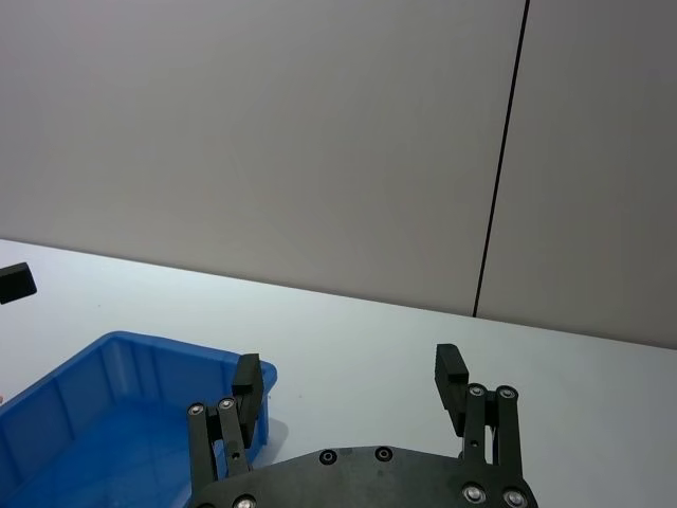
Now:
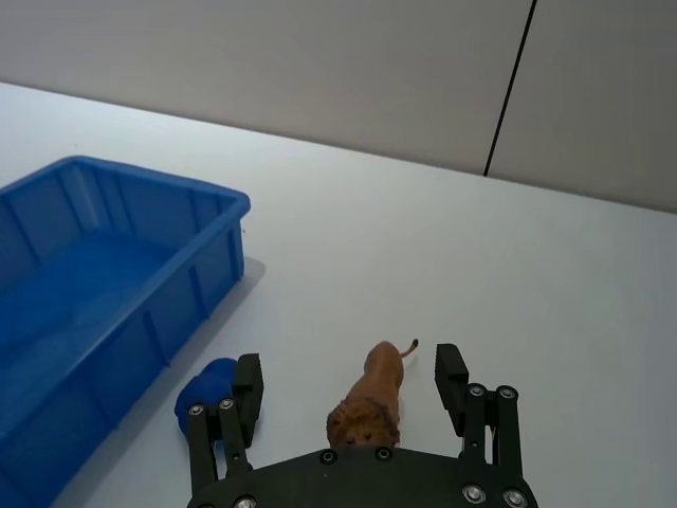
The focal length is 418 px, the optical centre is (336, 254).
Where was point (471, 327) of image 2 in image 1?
hidden
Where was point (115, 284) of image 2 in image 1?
[148, 456]
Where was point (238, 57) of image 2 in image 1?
[249, 222]
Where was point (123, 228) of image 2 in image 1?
[152, 394]
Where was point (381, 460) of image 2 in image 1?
on the gripper
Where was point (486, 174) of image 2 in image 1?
[475, 314]
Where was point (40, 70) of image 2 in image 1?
[66, 233]
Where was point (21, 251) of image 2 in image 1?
[61, 429]
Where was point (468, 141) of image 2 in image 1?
[456, 287]
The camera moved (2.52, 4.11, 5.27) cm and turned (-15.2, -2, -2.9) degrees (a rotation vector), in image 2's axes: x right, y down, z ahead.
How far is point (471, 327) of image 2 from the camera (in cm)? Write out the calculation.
In image 1: hidden, so can't triangulate
Depth by eye: about 31.7 cm
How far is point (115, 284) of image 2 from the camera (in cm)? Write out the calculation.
In image 1: (148, 456)
Lens distortion: small
Without the rotation = (148, 456) rotated by (15.2, 2, 2.9) degrees = (173, 322)
Parallax in x = 173 - 115 = 58 px
Pixels from centre = 173 - 336 = -163 px
Depth = (focal length * move right - pixels from centre * move ahead) / parallax = (418 * 2.52 - (-163) * 5.27) / 58 = (1053.36 - (-859.01)) / 58 = 1912.37 / 58 = 33.0 cm
